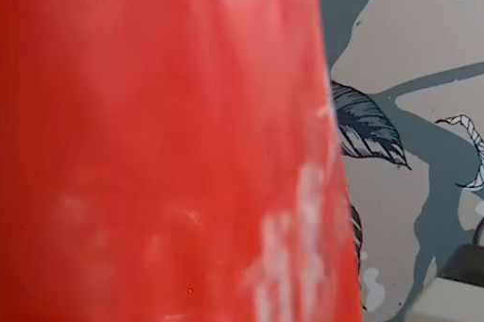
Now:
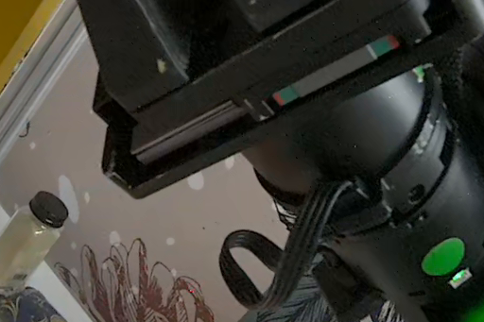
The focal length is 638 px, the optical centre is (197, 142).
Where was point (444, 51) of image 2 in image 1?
moved
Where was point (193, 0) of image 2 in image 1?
out of view
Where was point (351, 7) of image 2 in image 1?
moved
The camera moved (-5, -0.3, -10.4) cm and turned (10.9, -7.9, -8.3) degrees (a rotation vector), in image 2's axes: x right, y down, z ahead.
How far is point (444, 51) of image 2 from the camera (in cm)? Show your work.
Same point in image 1: it moved, so can't triangulate
Estimated depth: about 13.5 cm
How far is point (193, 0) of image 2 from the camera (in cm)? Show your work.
Same point in image 1: out of view, so can't triangulate
Estimated depth: about 15.8 cm
